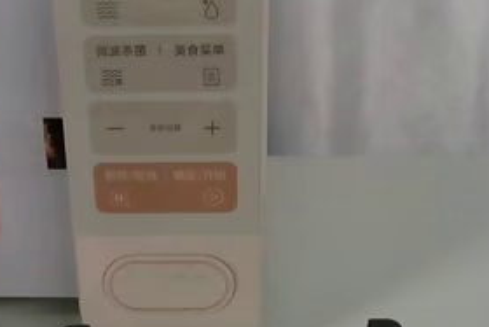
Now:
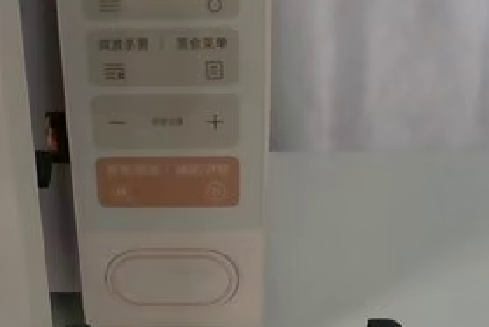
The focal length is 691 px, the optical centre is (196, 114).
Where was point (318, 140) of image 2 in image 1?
[316, 144]
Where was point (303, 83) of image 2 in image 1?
[300, 87]
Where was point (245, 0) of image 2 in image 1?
[242, 7]
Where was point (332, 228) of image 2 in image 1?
[330, 232]
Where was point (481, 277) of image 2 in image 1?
[477, 281]
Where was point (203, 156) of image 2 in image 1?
[200, 162]
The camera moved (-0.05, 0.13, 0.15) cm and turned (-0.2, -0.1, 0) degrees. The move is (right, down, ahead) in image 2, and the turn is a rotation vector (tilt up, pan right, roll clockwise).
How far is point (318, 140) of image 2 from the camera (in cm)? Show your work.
In image 1: (316, 144)
Lens distortion: small
Without the rotation = (316, 144) rotated by (0.2, 0.1, 0) degrees = (317, 142)
Disparity in y = 142 - 140 = 2 px, too small to triangulate
Estimated depth ≈ 61.3 cm
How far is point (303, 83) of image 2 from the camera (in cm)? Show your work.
In image 1: (300, 87)
Lens distortion: small
Without the rotation = (300, 87) rotated by (0.2, 0.1, 0) degrees = (301, 85)
Disparity in x = 301 - 303 = -2 px, too small to triangulate
Estimated depth ≈ 59.6 cm
